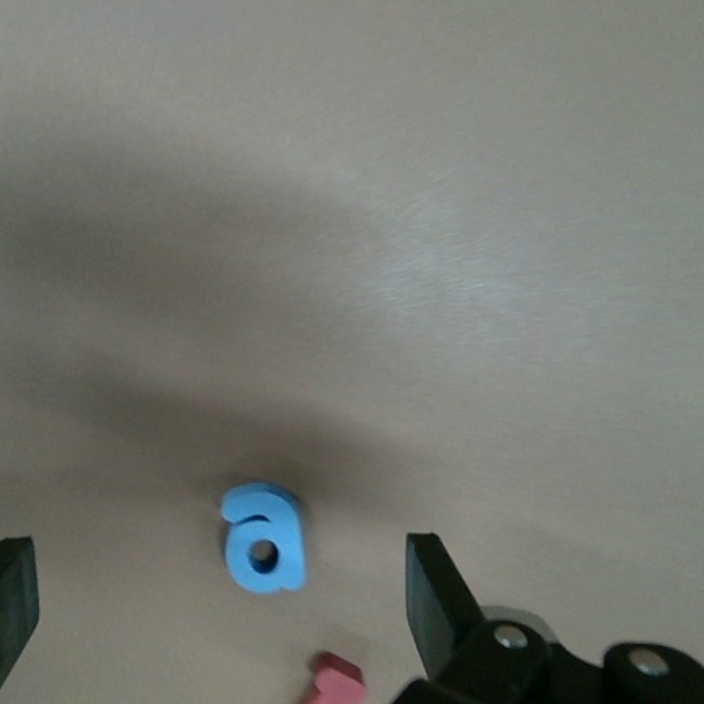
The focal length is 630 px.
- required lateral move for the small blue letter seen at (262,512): Right.
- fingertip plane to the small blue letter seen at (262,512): 0.03 m.
